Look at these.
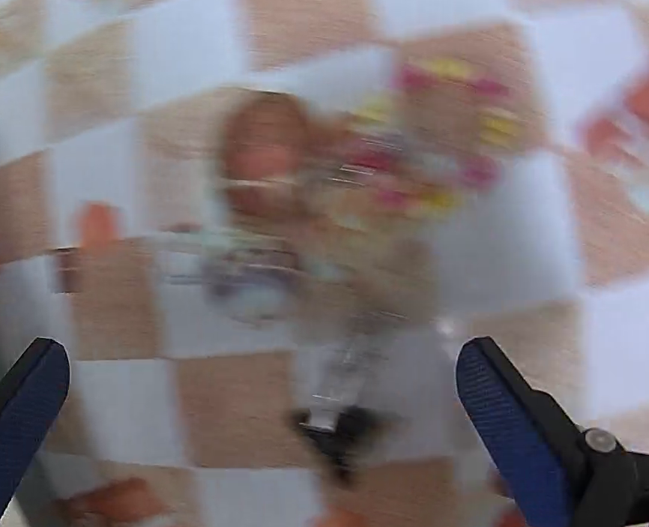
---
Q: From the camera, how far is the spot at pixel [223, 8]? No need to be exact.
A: 0.20 meters
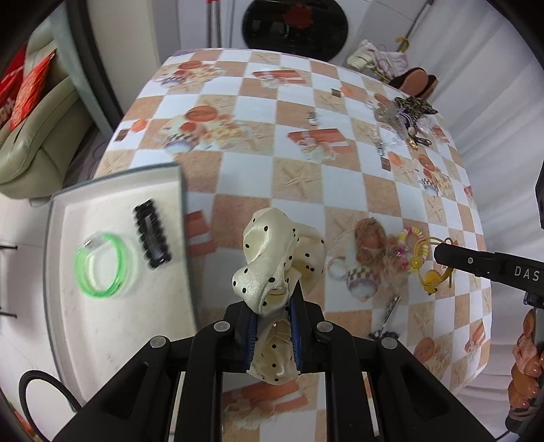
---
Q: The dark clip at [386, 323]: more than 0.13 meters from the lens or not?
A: Yes
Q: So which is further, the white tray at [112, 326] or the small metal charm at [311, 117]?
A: The small metal charm
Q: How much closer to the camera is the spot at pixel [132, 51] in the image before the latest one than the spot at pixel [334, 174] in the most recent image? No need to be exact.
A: 0.06 meters
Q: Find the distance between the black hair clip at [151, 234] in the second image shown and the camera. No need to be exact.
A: 0.20 meters
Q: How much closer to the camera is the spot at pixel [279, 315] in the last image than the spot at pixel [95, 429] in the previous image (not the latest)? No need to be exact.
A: 0.13 meters
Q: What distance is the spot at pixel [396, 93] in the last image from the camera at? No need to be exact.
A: 0.38 meters
